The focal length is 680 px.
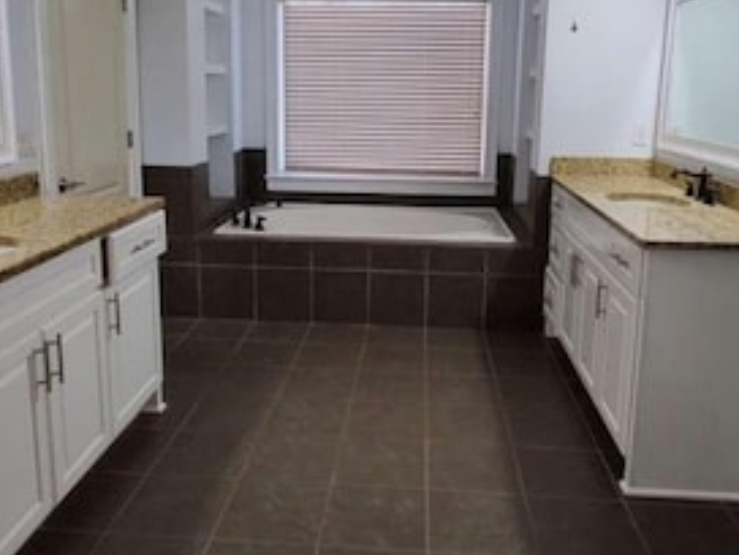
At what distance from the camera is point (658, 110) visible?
11.1 ft

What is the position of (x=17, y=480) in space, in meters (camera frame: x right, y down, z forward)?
(-0.91, 0.51, 1.82)

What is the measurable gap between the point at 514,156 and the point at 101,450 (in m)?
3.16

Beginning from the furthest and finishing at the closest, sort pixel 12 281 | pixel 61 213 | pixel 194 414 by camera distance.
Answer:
1. pixel 194 414
2. pixel 61 213
3. pixel 12 281

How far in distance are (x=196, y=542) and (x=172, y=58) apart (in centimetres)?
237

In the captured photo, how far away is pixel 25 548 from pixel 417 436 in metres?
1.33

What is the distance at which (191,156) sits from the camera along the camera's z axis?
357cm

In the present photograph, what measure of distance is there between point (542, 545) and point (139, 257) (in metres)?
1.62

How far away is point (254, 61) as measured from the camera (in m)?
4.63

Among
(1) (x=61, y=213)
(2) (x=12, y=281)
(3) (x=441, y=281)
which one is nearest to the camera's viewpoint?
(2) (x=12, y=281)

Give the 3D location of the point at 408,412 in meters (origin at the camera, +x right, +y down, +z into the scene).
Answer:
(0.15, 0.52, 2.84)

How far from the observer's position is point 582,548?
2.11 metres

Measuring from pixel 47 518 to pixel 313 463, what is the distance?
85cm

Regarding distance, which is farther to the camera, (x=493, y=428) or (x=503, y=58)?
(x=503, y=58)

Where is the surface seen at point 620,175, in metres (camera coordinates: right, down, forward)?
(1.28, -0.54, 3.50)

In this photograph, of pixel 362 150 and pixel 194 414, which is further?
pixel 362 150

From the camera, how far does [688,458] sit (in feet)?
7.64

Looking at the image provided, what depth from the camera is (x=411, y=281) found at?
368cm

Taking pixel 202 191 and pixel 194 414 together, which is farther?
pixel 202 191

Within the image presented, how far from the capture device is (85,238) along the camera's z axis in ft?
6.78

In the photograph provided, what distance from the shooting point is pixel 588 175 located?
351 cm

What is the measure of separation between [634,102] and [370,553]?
2.53 metres

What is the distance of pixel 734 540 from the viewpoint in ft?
7.12
